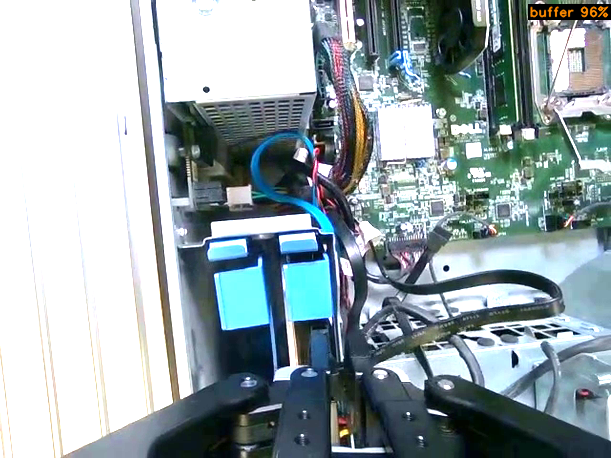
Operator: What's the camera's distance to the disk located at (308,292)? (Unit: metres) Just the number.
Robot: 0.168
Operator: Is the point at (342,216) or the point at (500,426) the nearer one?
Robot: point at (500,426)
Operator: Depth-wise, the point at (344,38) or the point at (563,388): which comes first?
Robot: point at (563,388)
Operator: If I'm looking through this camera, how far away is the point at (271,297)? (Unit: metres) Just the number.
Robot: 0.177
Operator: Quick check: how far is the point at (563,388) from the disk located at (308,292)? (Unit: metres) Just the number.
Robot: 0.164
